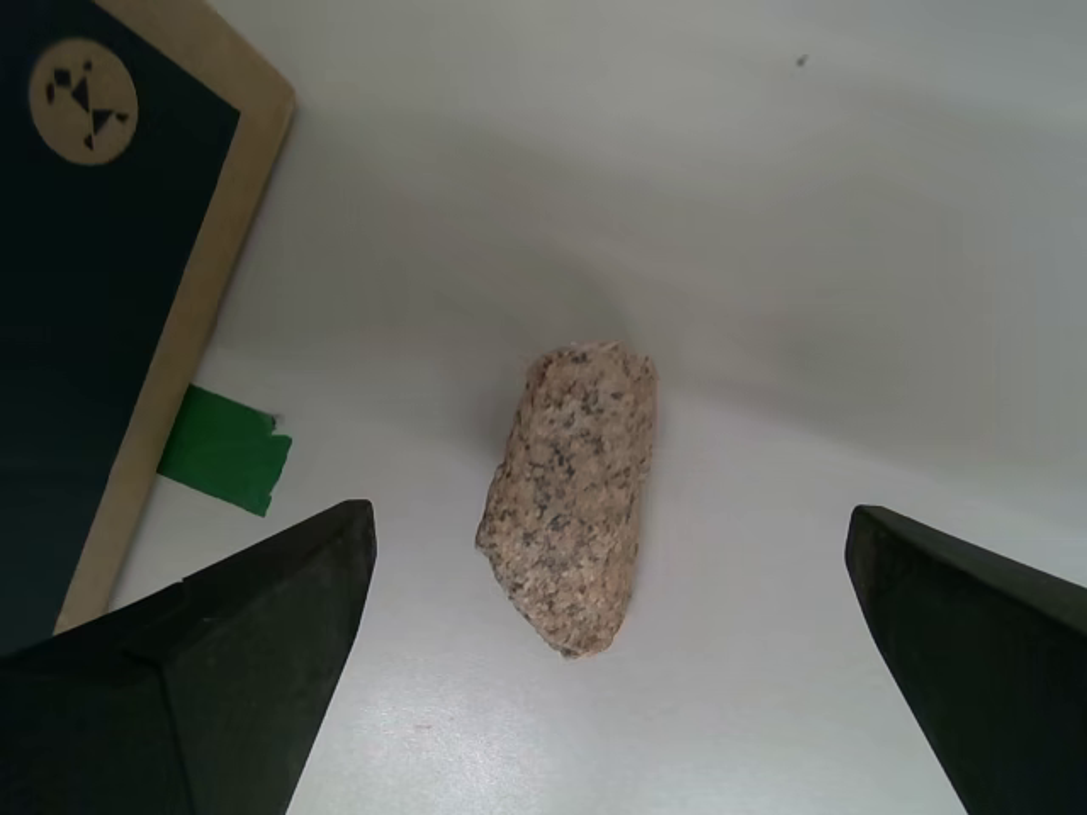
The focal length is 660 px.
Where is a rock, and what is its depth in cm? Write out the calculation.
Position in the image: (556, 535)
Opposite edges: (544, 637), (585, 345)
Size in pixels = sqrt((585 - 544)**2 + (637 - 345)**2) = 295 px
Actual size ~ 6.1 cm
Depth = focal length * actual size / size in pixels = 660 * 6.1 / 295 = 13.6 cm
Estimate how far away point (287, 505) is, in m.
0.175
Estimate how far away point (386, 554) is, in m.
0.169
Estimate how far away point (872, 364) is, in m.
0.154
